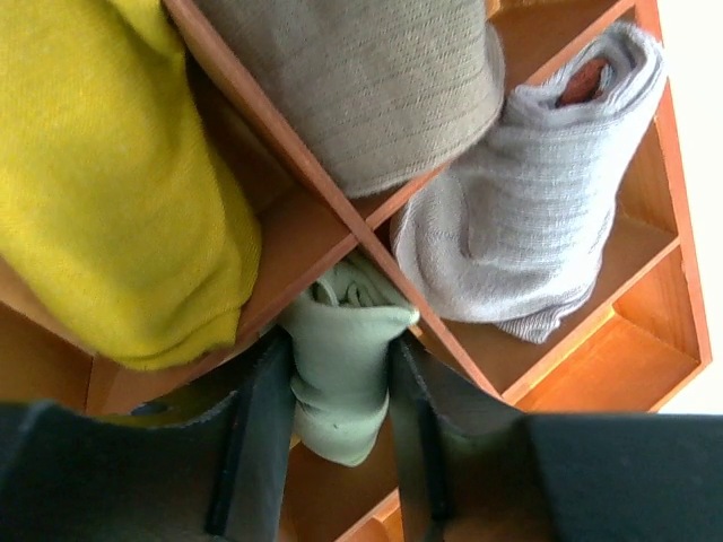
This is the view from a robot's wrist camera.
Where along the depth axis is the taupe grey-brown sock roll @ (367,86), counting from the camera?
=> 8.2 cm
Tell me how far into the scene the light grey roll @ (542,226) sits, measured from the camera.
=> 11.1 cm
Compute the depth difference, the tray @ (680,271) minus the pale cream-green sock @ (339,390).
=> 3.5 cm
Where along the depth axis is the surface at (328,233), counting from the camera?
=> 9.9 cm
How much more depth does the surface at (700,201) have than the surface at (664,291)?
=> 4.4 cm
